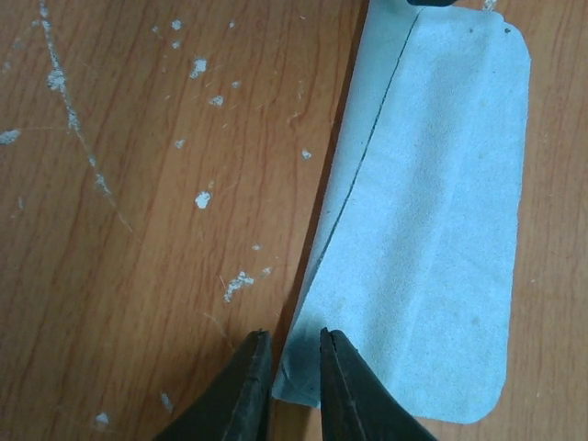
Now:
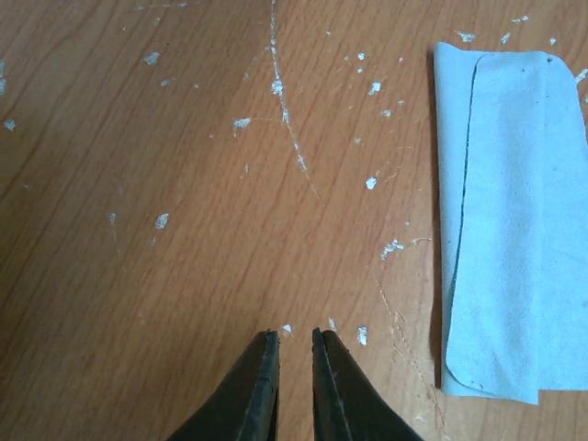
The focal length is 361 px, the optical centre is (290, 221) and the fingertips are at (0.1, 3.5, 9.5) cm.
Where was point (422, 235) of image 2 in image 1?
[277, 260]
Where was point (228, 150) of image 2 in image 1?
out of view
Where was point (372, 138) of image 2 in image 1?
[200, 137]
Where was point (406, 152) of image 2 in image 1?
[248, 152]
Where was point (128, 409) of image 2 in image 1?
out of view
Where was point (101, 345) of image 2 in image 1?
out of view
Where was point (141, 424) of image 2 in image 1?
out of view
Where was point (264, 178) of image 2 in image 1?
[48, 214]
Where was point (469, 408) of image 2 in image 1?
out of view
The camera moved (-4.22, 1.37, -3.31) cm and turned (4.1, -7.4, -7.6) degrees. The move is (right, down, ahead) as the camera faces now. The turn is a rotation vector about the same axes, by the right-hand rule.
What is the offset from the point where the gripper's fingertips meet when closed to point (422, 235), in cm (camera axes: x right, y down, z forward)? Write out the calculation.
Match in image 1: (277, 260)
Lens distortion: small
Without the rotation = (277, 260) rotated by (-4.1, 7.4, 7.6) degrees = (317, 288)
Shift in x = 317 - 422 = -105 px
Pixels from centre = 317 - 290 = 27 px
Depth = (focal length · move right - pixels from centre · move ahead) / shift = (361 · (-4.22) - 27 · (-3.31)) / (-105) = (-1523.42 - (-89.37)) / (-105) = -1434.05 / (-105) = 13.7 cm
Right of the camera = (x - centre x) · depth / focal length = (422 - 290) · 13.7 / 361 = 5.0 cm
Down from the camera = (y - centre y) · depth / focal length = (235 - 221) · 13.7 / 361 = 0.5 cm
Offset = (right, down, depth) - fingertips = (5.0, 0.5, 13.7) - (0.1, 3.5, 9.5) = (4.9, -3.0, 4.2) cm
Between the fingers? no
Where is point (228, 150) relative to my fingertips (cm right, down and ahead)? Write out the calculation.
Match in image 1: out of view, so can't triangulate
Estimated depth ≈ 13.9 cm
Right of the camera = (x - centre x) · depth / focal length = (228 - 290) · 13.9 / 361 = -2.4 cm
Down from the camera = (y - centre y) · depth / focal length = (150 - 221) · 13.9 / 361 = -2.7 cm
Offset = (right, down, depth) - fingertips = (-2.4, -2.7, 13.9) - (0.1, 3.5, 9.5) = (-2.5, -6.2, 4.4) cm
Between the fingers? no
